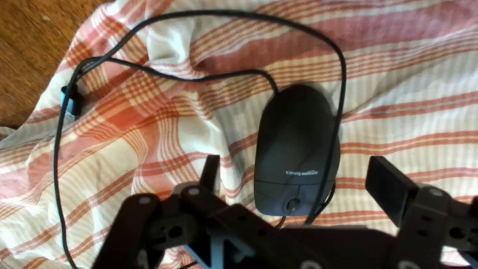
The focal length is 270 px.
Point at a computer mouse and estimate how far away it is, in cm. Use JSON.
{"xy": [296, 125], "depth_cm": 17.8}
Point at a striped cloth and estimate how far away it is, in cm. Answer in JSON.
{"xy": [157, 122], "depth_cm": 19.6}
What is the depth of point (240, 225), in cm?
8.8
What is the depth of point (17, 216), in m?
0.249
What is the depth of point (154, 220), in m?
0.101
